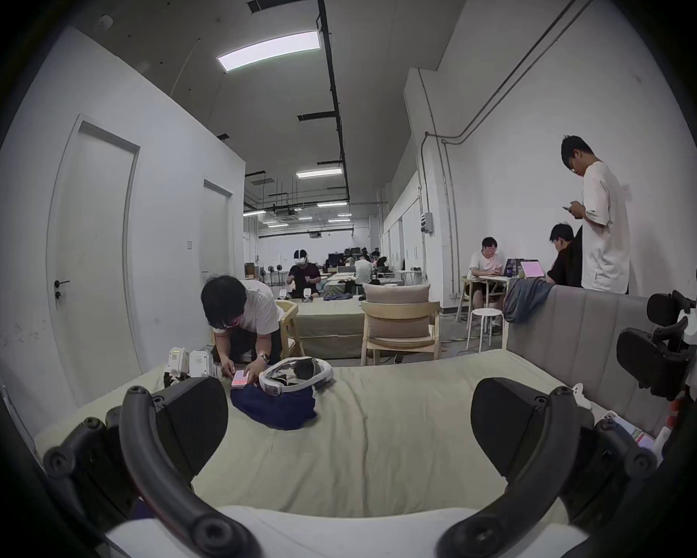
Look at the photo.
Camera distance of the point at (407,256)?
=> roughly 5.78 m
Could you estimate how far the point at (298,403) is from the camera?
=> roughly 0.60 m
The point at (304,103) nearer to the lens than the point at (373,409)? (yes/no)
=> no
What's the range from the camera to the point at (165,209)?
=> roughly 1.70 m
